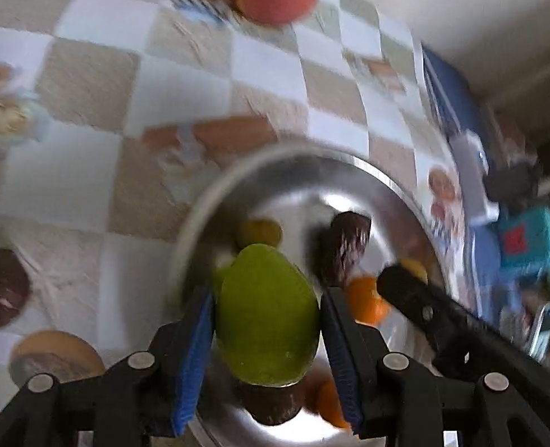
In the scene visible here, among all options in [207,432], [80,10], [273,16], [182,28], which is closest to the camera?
[207,432]

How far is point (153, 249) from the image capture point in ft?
0.617

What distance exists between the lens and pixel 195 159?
0.214 m

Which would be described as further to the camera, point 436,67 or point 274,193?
point 436,67

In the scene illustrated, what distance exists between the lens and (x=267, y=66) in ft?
0.864

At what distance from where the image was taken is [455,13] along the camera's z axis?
419mm

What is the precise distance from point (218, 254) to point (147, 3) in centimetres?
20.5

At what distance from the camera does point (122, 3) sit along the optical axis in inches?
8.15

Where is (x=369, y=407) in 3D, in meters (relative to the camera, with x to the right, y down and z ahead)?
(0.021, 0.041, 0.067)

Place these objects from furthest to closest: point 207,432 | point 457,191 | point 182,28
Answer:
point 457,191 → point 182,28 → point 207,432

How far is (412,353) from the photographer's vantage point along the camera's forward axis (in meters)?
0.267

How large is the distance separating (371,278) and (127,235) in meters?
0.163

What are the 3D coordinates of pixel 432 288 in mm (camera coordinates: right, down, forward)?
(72, 30, 145)

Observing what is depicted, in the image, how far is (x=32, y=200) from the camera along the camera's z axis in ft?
0.512

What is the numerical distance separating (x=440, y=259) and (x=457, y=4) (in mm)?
417

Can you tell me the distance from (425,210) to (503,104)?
0.456 m

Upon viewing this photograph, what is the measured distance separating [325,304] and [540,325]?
0.406 m

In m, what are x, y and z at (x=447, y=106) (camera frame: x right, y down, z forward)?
(0.251, -0.165, 0.435)

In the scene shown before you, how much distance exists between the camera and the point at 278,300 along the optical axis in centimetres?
10.8

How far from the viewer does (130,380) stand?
68 mm

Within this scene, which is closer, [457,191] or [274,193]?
[274,193]

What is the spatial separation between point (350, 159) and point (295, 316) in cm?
16.2

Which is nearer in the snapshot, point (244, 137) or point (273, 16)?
point (244, 137)
